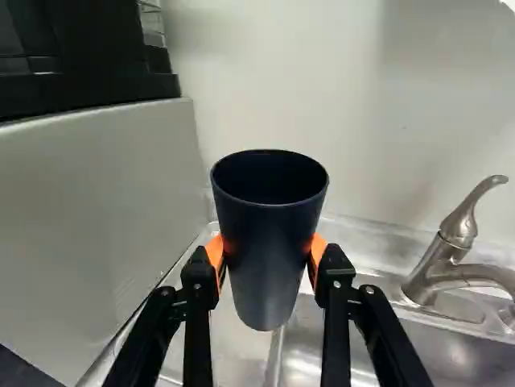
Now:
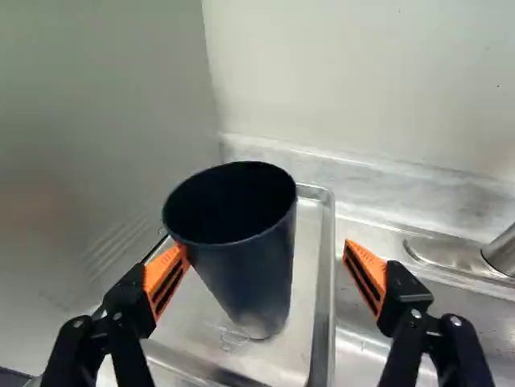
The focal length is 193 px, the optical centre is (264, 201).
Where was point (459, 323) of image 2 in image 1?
on the gripper
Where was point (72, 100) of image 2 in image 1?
[114, 202]
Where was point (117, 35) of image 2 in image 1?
[142, 157]
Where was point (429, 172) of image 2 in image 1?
[361, 224]
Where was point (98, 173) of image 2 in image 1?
[123, 242]
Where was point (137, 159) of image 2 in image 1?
[147, 227]
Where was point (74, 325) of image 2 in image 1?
on the gripper
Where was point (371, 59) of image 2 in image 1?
[311, 150]
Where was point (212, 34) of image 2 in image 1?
[202, 126]
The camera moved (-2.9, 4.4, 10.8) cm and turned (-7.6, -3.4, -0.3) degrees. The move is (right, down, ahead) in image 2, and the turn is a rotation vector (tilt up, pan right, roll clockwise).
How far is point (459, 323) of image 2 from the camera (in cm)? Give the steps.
Match in image 1: it moves with the camera, so can't triangulate
Depth by eye ≈ 9.6 cm
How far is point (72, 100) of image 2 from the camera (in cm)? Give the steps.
Match in image 1: (114, 202)
Lens distortion: too large to triangulate
Depth by eye ≈ 14.3 cm
